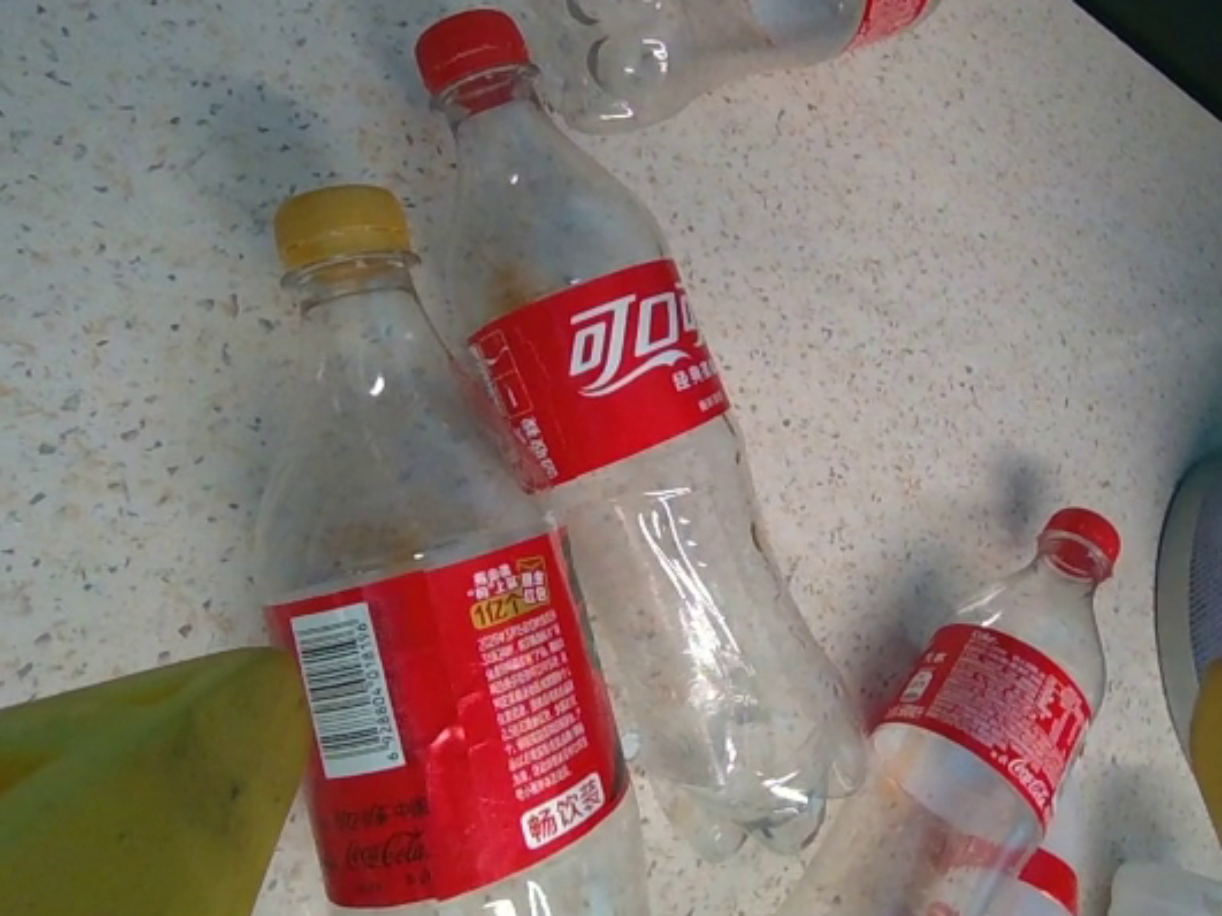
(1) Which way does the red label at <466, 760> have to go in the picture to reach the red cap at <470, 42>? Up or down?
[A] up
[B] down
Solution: A
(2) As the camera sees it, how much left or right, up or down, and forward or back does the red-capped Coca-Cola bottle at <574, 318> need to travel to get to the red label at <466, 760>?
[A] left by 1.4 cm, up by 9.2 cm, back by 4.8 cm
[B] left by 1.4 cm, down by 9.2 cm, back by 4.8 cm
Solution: B
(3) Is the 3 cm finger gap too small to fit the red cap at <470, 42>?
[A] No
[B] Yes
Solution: A
